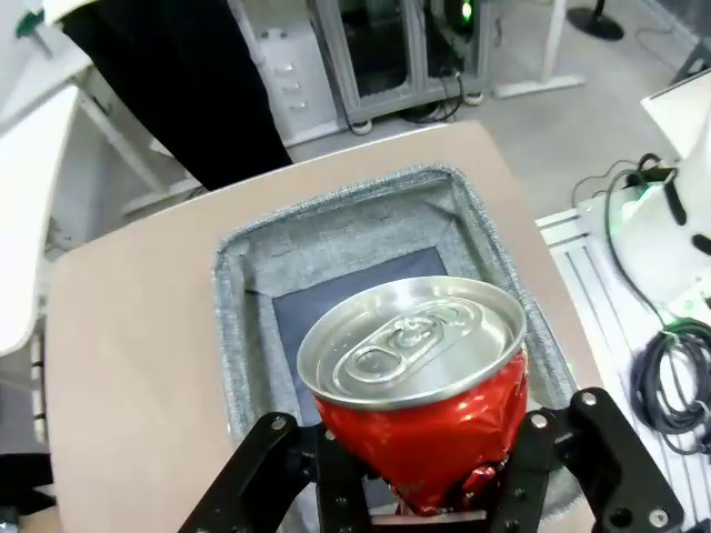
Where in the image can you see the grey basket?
[333, 211]

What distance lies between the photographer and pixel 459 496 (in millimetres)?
89

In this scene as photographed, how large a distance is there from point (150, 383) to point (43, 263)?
0.324 m

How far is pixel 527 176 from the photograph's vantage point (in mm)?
1366

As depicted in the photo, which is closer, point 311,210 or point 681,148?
point 311,210

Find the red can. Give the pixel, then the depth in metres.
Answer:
(428,416), 0.085 metres

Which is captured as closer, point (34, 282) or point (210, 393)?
point (210, 393)

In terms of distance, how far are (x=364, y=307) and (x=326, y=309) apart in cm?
23.2

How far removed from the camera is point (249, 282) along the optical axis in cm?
35.5

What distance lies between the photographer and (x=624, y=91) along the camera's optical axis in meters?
1.480

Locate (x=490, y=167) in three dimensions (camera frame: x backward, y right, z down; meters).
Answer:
(-0.407, 0.145, -0.114)

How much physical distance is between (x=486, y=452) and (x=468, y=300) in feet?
0.157

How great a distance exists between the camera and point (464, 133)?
16.92 inches

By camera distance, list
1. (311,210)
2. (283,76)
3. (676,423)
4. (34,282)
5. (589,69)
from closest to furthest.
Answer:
(311,210) → (676,423) → (34,282) → (283,76) → (589,69)

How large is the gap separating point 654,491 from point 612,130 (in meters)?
1.807

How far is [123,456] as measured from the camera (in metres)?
0.334

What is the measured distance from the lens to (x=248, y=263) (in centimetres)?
35.2

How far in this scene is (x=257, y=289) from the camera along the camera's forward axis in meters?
0.361

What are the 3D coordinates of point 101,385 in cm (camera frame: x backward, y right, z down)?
(-36.9, -27.9, 12.4)
